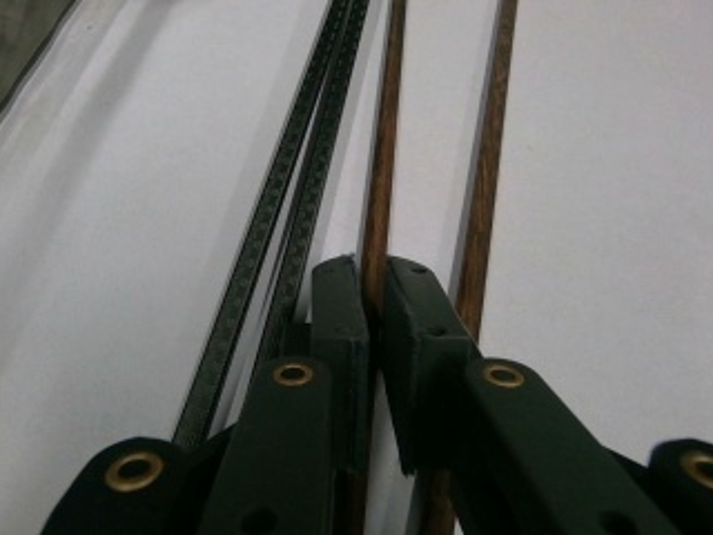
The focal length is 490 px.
The spot at pixel 221,400 is at a depth of 9.9 cm.
The camera sees the spot at pixel 194,290 at a depth of 11.3 cm.
The distance from the camera to the spot at pixel 651,315 is 12.3 cm.
The straight-line distance between the spot at pixel 121,99 and the spot at pixel 651,315 is 15.4 cm.
